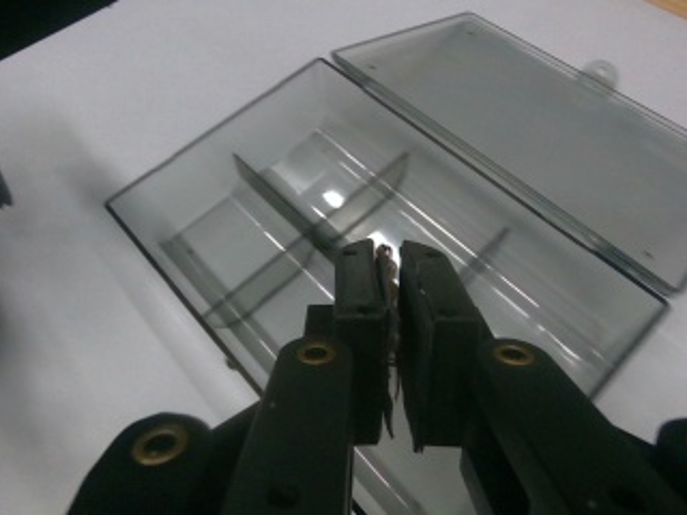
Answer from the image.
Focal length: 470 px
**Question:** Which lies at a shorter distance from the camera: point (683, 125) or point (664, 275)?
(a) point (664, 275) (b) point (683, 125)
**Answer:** (a) point (664, 275)

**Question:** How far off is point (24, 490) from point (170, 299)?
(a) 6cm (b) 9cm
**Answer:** (b) 9cm

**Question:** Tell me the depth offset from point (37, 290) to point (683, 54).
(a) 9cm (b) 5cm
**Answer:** (b) 5cm

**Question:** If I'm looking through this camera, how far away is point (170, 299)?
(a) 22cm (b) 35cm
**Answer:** (a) 22cm

